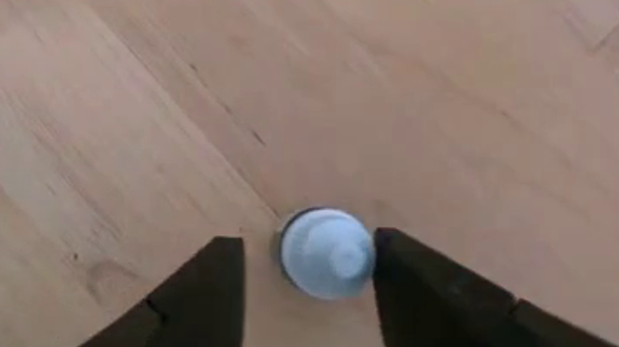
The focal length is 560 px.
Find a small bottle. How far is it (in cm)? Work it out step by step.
Pixel: (326, 255)
Edge pixels: (326, 209), (326, 299)
Apparent size = 299 - 209 = 90 px
Physical size ≈ 1.8 cm
Distance = focal length · physical size / apparent size = 560 · 1.8 / 90 = 11.2 cm
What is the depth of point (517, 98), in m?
0.145
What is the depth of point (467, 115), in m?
0.144
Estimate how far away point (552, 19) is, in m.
0.148
